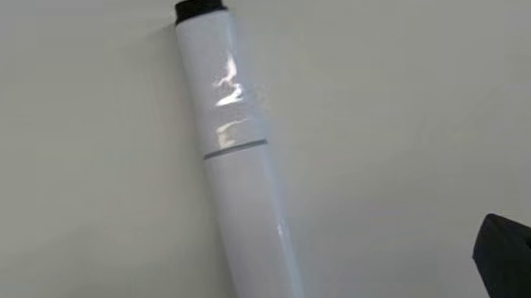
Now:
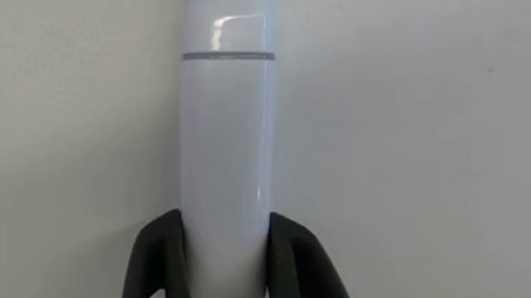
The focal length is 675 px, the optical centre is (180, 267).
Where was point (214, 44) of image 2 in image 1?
[222, 143]
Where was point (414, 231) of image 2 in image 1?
[381, 264]
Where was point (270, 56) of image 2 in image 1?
[259, 145]
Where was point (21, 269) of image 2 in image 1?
out of view
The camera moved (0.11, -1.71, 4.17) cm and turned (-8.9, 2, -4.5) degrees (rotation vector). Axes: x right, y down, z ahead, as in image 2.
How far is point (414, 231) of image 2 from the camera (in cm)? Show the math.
In image 1: (381, 264)
Lens distortion: small
Without the rotation = (381, 264) rotated by (8.9, -2, 4.5) degrees = (361, 174)
Disparity in y = 174 - 231 = -57 px
Pixels from centre = 174 - 267 = -93 px
Depth = (focal length * move down - pixels from centre * move ahead) / disparity = (675 * (-1.71) - (-93) * 4.17) / (-57) = (-1154.25 - (-387.81)) / (-57) = -766.44 / (-57) = 13.4 cm
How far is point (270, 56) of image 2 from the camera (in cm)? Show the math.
In image 1: (259, 145)
Lens distortion: small
Without the rotation = (259, 145) rotated by (8.9, -2, 4.5) degrees = (252, 39)
Disparity in x = 252 - 270 = -18 px
Pixels from centre = 252 - 180 = 72 px
Depth = (focal length * move right - pixels from centre * move ahead) / disparity = (675 * 0.11 - 72 * 4.17) / (-18) = (74.25 - 300.24) / (-18) = -225.99 / (-18) = 12.6 cm
